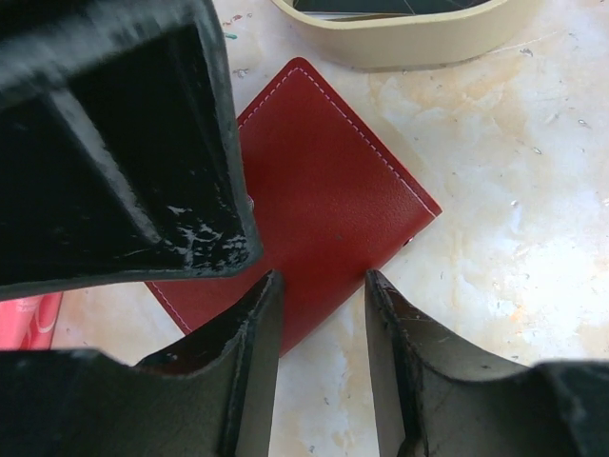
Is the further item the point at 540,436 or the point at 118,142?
the point at 118,142

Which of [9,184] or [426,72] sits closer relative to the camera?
[9,184]

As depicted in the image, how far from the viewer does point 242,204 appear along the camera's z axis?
0.333 ft

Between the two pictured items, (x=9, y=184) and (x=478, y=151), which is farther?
(x=478, y=151)

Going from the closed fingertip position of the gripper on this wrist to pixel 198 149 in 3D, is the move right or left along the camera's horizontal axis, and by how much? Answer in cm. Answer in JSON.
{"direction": "left", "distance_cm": 2.9}

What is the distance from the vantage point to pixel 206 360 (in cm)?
7.4

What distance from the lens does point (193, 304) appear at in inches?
6.38

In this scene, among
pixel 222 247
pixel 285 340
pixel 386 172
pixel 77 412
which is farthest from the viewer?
pixel 285 340

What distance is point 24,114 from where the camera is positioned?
6.4 centimetres

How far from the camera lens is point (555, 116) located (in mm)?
143

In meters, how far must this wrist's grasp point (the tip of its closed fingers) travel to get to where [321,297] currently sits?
0.007

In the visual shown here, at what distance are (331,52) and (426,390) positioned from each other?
13.0 centimetres

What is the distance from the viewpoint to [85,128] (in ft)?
0.230

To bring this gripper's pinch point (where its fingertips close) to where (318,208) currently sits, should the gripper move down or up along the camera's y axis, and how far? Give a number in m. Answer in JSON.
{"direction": "up", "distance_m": 0.027}

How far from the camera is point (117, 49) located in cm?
5.9

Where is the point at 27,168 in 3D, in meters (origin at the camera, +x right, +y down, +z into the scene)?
(-0.045, -0.010, 0.069)

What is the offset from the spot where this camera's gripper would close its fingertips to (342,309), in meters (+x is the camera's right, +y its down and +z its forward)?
(0.009, 0.014, 0.020)

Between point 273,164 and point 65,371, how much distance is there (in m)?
0.121

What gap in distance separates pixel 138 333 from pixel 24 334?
0.052 m

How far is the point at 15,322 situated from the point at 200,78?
0.598 ft

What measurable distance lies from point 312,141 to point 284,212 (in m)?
0.027

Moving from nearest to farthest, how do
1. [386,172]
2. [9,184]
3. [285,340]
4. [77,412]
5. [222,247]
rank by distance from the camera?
[77,412]
[9,184]
[222,247]
[386,172]
[285,340]

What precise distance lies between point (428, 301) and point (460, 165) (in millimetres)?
54

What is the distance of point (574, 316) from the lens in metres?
0.141

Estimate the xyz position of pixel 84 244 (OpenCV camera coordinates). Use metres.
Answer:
(-0.044, 0.003, 0.083)

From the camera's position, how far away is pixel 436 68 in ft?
0.514

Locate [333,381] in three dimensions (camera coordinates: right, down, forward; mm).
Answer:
(12, 64, 171)
